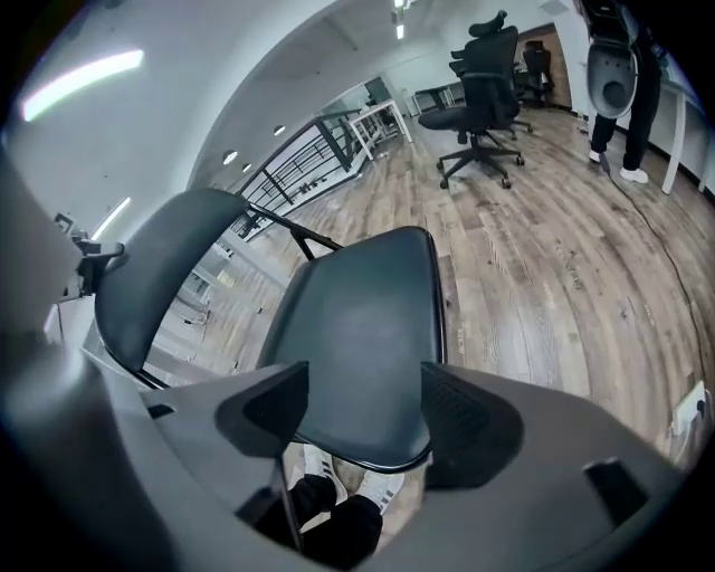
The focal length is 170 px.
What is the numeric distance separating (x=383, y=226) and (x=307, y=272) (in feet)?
2.73

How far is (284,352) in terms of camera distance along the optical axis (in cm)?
28.5

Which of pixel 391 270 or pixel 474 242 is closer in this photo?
pixel 391 270

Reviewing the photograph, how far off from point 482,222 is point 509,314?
0.49 meters

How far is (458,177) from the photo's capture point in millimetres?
1027

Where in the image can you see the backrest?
[168,269]

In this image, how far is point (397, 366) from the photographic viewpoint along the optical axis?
0.18 meters

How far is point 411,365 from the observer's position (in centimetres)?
17.3

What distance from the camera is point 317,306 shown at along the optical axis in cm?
31.3

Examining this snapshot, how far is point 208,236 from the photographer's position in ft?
0.99

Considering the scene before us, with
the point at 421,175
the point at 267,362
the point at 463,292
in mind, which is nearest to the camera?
the point at 267,362

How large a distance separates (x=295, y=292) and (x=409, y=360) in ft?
0.98

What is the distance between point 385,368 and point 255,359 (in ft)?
3.99

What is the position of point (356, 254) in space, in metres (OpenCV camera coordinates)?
(-0.004, -0.057, 0.349)

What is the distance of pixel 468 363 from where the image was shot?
43.4 centimetres

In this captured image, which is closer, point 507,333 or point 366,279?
point 366,279

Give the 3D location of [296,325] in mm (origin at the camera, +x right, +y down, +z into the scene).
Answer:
(-121, 87, 311)

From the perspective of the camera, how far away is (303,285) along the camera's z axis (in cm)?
38.4
